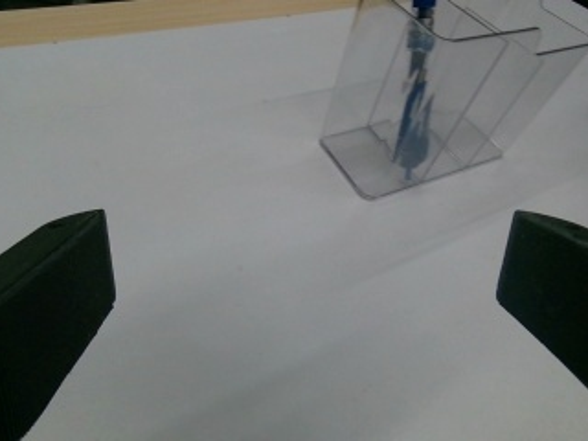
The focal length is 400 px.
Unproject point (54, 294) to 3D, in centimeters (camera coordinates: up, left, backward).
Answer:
(-1.2, 4.0, -6.5)

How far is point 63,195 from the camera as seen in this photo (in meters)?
0.208

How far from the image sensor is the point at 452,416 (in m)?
0.173

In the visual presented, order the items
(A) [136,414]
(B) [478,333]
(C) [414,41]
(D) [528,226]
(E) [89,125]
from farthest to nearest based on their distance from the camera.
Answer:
(E) [89,125], (B) [478,333], (C) [414,41], (A) [136,414], (D) [528,226]

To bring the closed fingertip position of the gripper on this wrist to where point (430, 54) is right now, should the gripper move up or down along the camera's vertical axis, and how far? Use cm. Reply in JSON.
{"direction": "up", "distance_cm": 7.8}

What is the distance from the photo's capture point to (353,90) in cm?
22.3

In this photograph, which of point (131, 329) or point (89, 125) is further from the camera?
point (89, 125)

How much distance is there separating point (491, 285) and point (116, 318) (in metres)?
0.191

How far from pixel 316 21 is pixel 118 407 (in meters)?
0.349

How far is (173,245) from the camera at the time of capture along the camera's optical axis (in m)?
0.201

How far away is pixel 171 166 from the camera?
0.234 meters

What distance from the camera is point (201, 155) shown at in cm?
24.3

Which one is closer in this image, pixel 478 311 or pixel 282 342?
pixel 282 342

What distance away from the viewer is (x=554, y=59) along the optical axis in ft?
0.705

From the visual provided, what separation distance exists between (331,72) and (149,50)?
143 mm

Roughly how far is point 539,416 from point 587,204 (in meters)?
0.162

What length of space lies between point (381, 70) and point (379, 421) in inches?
6.38

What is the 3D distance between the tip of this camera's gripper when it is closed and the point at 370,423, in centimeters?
9.6

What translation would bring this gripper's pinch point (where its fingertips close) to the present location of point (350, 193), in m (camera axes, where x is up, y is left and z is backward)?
(0.024, -0.028, -0.130)

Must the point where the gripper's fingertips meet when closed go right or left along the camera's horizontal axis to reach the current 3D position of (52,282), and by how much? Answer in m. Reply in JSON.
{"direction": "left", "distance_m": 0.045}

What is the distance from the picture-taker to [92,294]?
0.075 meters

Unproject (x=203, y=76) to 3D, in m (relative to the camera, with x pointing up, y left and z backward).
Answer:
(0.107, 0.067, -0.292)

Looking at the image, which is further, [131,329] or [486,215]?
[486,215]

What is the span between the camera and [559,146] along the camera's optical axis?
31.2 cm

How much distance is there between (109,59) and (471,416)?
0.314 m

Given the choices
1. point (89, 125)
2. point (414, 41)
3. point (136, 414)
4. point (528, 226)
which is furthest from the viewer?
point (89, 125)

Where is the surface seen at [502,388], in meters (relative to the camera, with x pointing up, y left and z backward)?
(-0.077, -0.095, -0.185)
